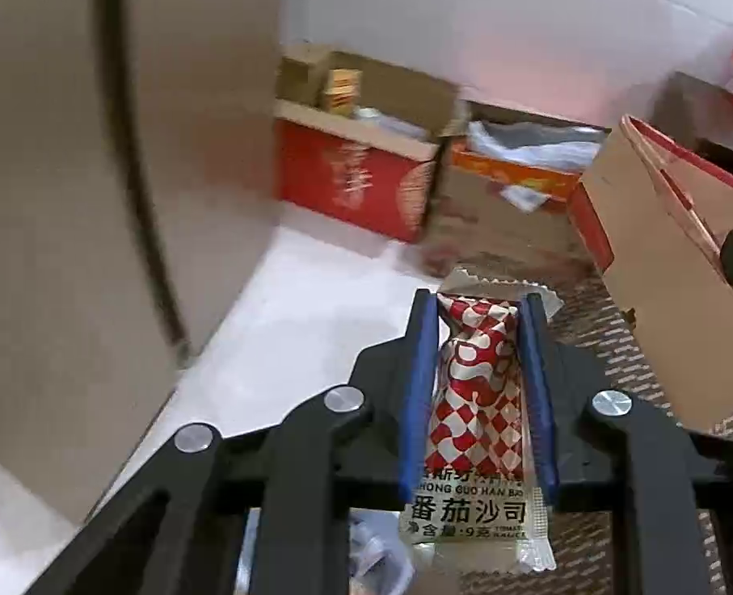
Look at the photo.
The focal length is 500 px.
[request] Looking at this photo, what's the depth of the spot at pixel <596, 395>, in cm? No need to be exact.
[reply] 8 centimetres
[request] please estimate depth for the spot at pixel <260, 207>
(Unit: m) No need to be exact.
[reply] 1.15 metres
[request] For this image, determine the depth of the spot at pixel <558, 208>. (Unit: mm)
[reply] 1027 millimetres
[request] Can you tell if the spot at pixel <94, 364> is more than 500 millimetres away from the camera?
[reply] yes
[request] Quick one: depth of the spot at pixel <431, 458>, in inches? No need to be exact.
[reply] 5 inches
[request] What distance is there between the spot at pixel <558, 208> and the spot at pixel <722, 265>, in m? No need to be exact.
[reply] 0.99 metres
